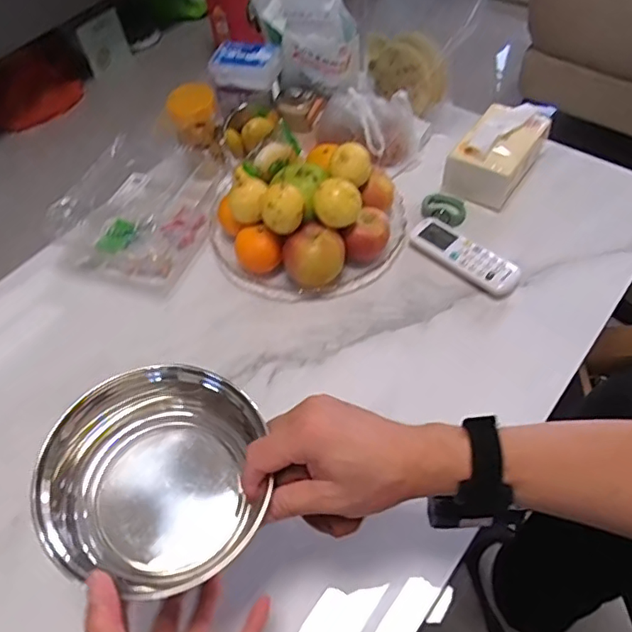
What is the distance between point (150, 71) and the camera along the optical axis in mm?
1764

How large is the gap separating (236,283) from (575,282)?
0.41 meters

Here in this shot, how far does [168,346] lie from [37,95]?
1277 mm

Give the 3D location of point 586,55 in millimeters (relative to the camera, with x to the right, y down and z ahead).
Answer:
(569, -548, 1173)

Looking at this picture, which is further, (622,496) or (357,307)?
(357,307)

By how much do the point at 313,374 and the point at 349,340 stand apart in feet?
0.19

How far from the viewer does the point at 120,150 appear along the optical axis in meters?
0.73

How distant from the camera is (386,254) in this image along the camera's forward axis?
703 millimetres

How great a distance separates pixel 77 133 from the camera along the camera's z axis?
163.8 centimetres

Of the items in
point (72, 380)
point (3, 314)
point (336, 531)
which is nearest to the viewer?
point (336, 531)

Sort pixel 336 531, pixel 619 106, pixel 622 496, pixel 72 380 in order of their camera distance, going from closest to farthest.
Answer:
pixel 622 496 → pixel 336 531 → pixel 72 380 → pixel 619 106

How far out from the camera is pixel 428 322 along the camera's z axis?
2.107 ft

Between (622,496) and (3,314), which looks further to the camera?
(3,314)

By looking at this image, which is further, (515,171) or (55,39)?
(55,39)

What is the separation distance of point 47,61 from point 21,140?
1.100ft

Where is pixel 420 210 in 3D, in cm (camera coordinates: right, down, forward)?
(13.9, -14.1, 74.9)

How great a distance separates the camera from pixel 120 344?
2.161 feet

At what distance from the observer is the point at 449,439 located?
396 mm

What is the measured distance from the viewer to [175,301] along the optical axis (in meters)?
0.69

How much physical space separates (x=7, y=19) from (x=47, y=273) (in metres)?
1.26

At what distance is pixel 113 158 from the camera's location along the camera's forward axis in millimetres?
734

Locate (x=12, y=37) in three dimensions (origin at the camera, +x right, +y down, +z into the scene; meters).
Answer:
(-0.875, -0.803, 1.610)

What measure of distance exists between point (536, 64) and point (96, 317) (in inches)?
43.55
